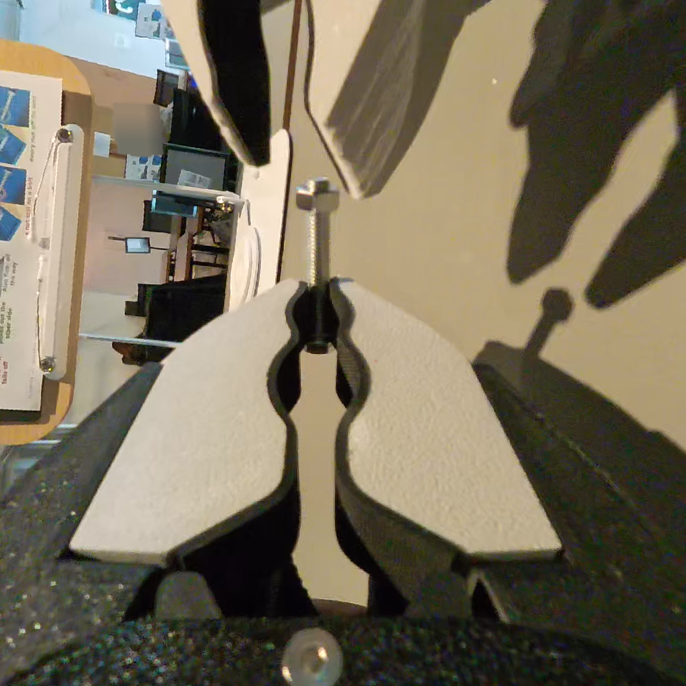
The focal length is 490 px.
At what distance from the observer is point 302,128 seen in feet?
1.128

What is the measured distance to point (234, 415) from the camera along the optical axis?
8.4cm

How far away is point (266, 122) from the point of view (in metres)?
0.115

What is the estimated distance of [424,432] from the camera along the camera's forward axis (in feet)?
0.274

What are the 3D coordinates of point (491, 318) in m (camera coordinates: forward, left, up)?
(0.163, -0.048, 0.008)

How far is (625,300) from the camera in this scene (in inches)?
4.83

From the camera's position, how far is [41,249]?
0.405m

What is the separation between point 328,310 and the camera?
0.403ft

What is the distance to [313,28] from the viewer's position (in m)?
0.080

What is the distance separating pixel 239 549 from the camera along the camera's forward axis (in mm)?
69

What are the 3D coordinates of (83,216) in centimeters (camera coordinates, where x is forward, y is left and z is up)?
(41.4, 22.7, 11.1)

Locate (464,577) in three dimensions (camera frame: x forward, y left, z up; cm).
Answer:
(6.5, -1.5, -3.0)
